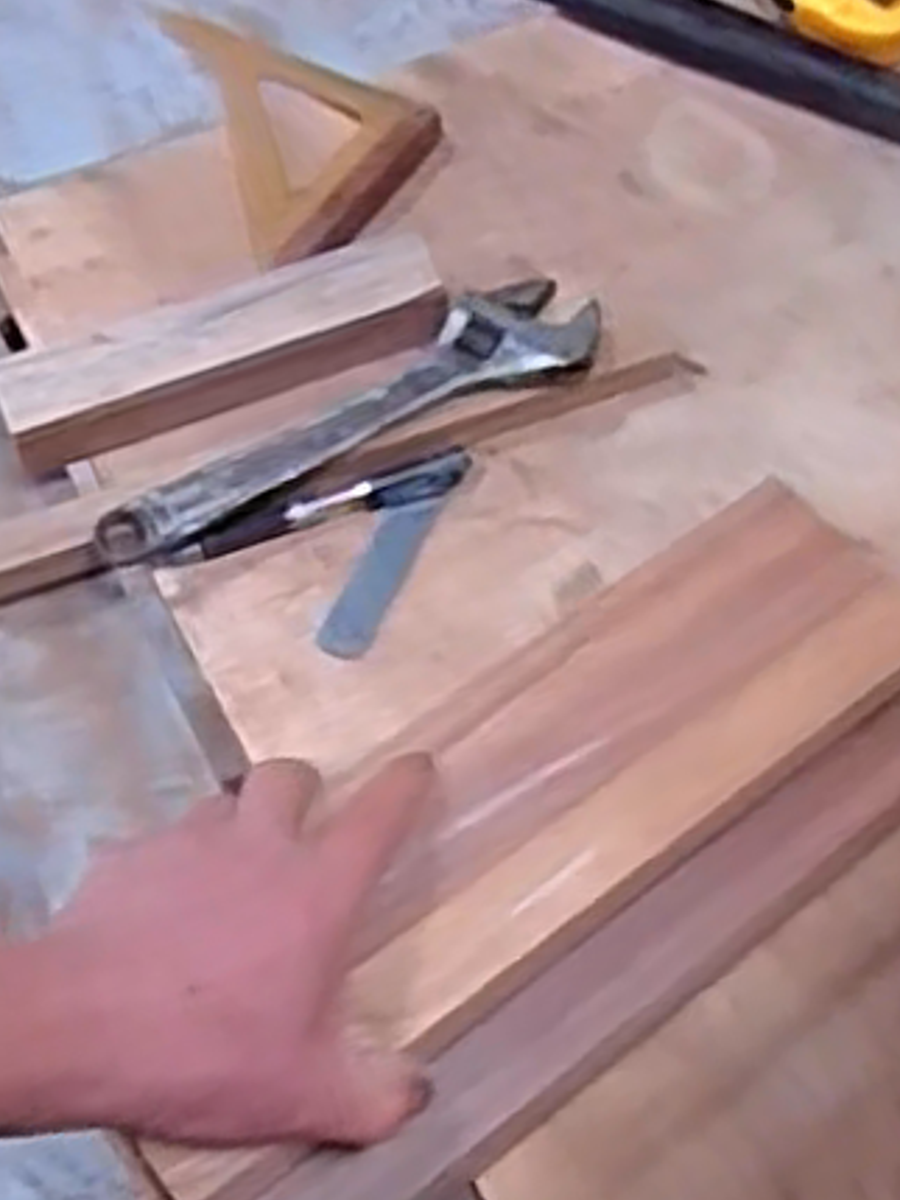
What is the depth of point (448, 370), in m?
0.724
